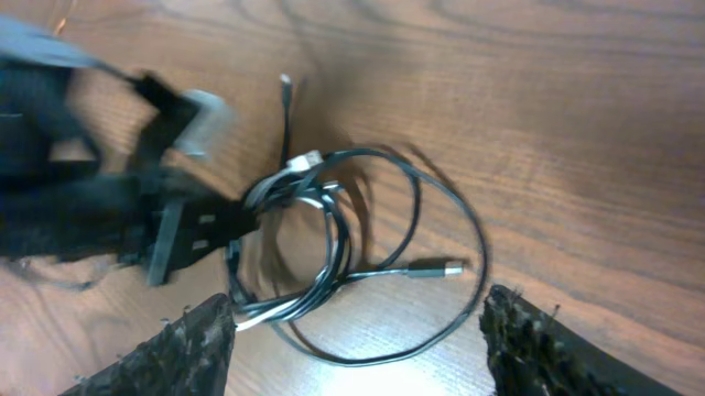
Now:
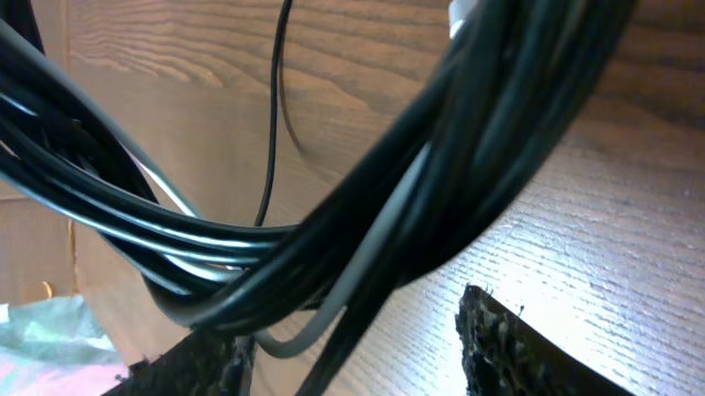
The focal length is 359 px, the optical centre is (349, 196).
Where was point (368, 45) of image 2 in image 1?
[250, 169]
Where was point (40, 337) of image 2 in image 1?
out of view
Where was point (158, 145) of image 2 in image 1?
hidden
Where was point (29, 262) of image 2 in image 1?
out of view
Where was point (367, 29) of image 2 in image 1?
[251, 161]
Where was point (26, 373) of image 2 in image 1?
out of view
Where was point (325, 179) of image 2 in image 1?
hidden
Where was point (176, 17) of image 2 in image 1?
[139, 118]
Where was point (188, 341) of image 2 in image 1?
on the gripper
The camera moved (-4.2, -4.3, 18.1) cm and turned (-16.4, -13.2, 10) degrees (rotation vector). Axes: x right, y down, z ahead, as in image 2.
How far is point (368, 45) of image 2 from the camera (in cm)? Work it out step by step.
In image 1: (250, 169)
Lens distortion: small
With the camera's turn undone = (250, 169) rotated by (16.4, 13.2, -10) degrees = (320, 75)
Disparity in x = 320 - 368 = -48 px
Pixels from centre = 320 - 349 = -29 px
Depth = (focal length * move right - pixels from centre * move ahead) / disparity = (359 * (-4.2) - (-29) * 18.1) / (-48) = (-1507.8 - (-524.9)) / (-48) = -982.9 / (-48) = 20.5 cm
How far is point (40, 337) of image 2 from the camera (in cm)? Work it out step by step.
In image 1: out of view, so can't triangulate
Depth: about 71.7 cm
